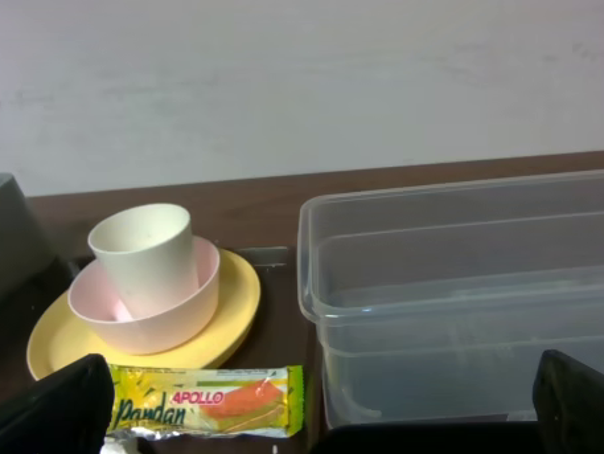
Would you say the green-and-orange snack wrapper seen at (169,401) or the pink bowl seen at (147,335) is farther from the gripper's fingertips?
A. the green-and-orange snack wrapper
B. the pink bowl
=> B.
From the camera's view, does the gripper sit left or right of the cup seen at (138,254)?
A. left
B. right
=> B.
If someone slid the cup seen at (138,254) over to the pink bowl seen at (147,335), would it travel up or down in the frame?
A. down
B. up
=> A.
